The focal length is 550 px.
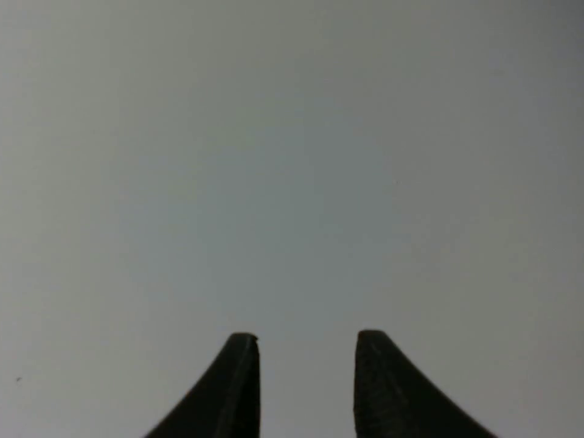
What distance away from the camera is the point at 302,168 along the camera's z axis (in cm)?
57.3

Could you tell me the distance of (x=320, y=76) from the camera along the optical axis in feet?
1.89

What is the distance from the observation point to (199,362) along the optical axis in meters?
0.57

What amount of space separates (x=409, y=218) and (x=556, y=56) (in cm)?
22.6

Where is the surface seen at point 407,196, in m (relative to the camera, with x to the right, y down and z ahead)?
(0.119, -0.023, 0.570)

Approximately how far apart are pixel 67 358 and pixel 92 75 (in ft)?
0.97

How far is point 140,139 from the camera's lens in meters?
0.58

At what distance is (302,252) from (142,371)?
0.688 ft

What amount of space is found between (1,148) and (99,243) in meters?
0.14

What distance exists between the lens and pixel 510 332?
56.6 cm

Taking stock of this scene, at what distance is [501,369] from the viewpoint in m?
0.56

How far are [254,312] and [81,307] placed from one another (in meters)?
0.18

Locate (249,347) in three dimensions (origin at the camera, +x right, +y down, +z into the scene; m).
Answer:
(-0.008, 0.025, 0.107)

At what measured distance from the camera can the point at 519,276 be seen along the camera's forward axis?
56.8 cm

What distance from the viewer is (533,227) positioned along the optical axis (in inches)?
22.42

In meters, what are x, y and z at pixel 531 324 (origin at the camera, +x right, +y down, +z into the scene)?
(0.244, 0.108, 0.567)

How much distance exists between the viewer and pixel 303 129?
0.57 metres

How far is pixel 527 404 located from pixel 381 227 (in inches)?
9.15
